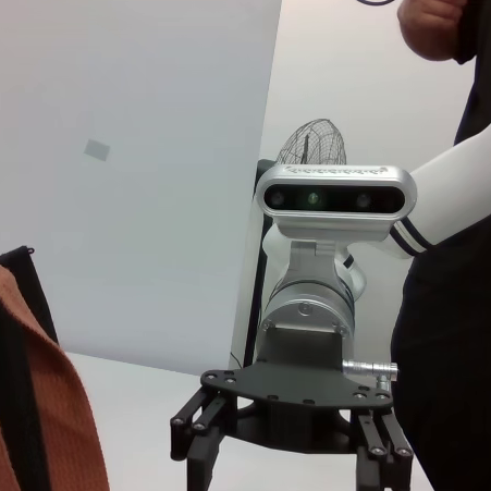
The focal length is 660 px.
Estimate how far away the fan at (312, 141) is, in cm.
211.2
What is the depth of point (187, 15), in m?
0.777
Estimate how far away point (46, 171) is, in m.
0.840
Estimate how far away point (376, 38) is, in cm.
209.9
